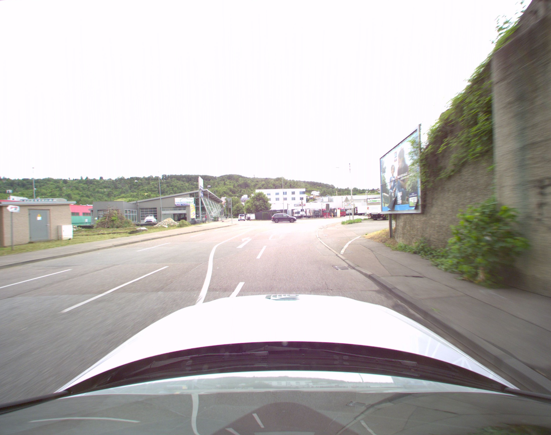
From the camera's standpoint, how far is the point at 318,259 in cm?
721

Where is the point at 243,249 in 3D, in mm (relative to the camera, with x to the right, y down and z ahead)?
(-1649, 1506, 9366)

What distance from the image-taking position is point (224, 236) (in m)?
15.7

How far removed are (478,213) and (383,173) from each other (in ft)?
20.8

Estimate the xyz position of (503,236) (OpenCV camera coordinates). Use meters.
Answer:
(3.85, 0.34, 3.54)

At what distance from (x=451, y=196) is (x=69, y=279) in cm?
1024

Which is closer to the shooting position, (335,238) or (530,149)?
(530,149)

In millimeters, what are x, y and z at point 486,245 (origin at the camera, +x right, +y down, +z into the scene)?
(3669, 504, 3653)

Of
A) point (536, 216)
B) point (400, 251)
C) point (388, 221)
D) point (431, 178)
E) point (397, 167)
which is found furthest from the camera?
point (388, 221)

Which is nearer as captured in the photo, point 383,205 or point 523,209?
point 523,209

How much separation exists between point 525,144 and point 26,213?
938 inches

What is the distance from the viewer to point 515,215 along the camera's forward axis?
11.4 ft

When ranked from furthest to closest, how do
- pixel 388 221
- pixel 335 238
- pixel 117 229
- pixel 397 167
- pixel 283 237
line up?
pixel 117 229 > pixel 283 237 > pixel 335 238 > pixel 388 221 > pixel 397 167

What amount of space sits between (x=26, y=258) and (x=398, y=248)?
14147 millimetres

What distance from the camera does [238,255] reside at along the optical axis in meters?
7.72

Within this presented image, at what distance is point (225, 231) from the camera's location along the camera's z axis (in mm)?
20137

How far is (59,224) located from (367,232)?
23.6 meters

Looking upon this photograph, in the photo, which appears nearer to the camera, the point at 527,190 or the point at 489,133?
the point at 527,190

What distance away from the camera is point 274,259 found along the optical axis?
7.17 m

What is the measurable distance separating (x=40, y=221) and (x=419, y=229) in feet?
77.1

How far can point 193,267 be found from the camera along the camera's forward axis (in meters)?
6.23

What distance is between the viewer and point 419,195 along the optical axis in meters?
6.57

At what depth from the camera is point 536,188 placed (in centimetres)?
317
